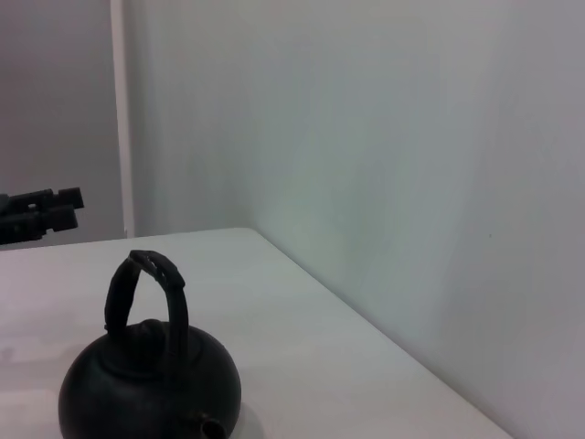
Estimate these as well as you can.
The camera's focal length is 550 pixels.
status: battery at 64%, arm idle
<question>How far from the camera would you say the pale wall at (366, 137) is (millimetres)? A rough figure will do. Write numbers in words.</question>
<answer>Five hundred sixty-two millimetres</answer>
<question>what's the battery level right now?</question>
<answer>the battery is at 64%.</answer>
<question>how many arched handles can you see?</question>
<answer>there's just one arched handle.</answer>
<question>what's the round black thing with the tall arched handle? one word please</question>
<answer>kettle</answer>
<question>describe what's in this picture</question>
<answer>a black object with a rounded body sits on a white surface beside pale walls, with a dark piece of equipment poking in from the left.</answer>
